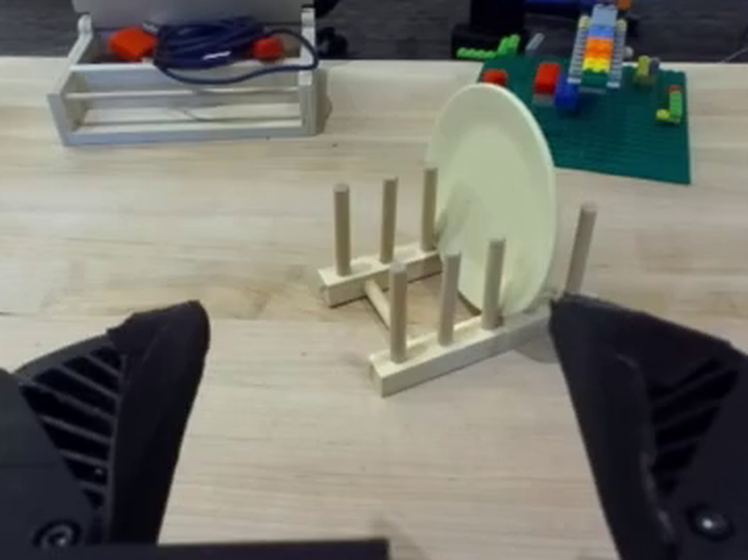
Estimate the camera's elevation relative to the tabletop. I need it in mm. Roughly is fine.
286

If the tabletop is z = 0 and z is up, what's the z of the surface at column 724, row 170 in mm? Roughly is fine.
0

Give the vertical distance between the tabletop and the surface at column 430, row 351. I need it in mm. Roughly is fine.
15

